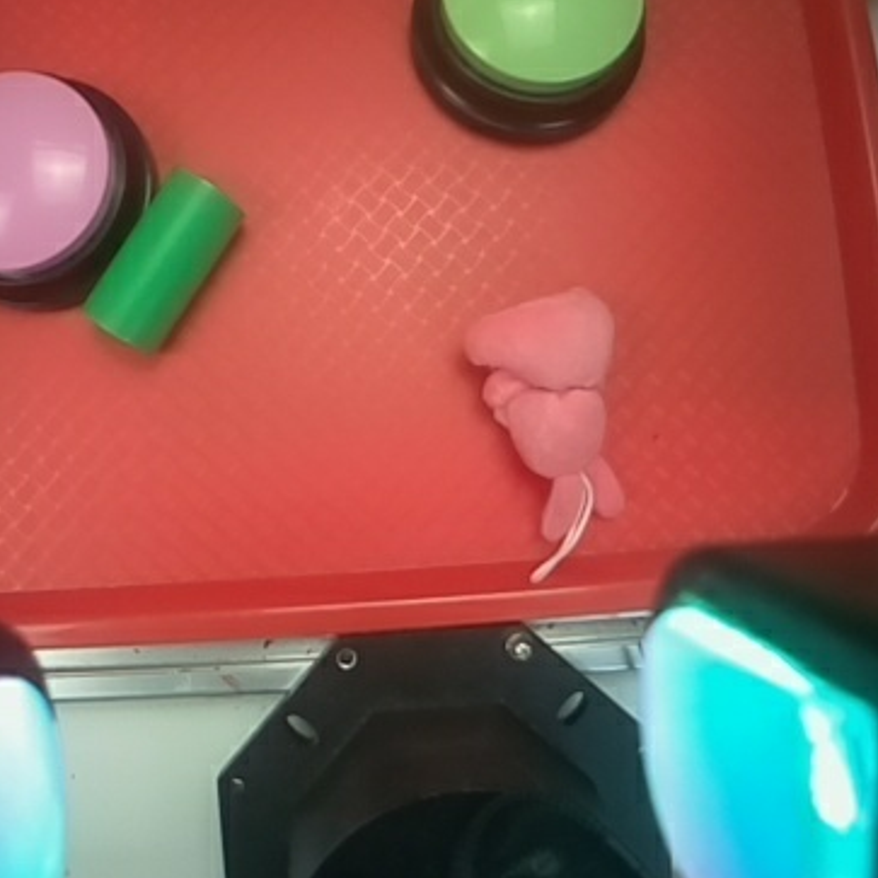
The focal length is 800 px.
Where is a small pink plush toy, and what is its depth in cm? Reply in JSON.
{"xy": [550, 395], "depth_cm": 26.6}
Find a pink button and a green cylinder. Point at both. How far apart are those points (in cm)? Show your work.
Pink button: pixel (20, 175), depth ≈ 26.2 cm
Green cylinder: pixel (165, 260), depth ≈ 26.9 cm
Gap in the image plane ≈ 5.5 cm
Depth gap = 26.9 - 26.2 = 0.7 cm
Straight-line distance = sqrt(gap in the image plane^2 + depth gap^2) = sqrt(5.5^2 + 0.7^2) = 5.5 cm
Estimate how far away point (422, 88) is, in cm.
30.2
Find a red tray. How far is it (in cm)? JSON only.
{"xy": [334, 499], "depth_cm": 29.0}
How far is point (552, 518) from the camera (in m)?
0.276
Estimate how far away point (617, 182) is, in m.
0.301
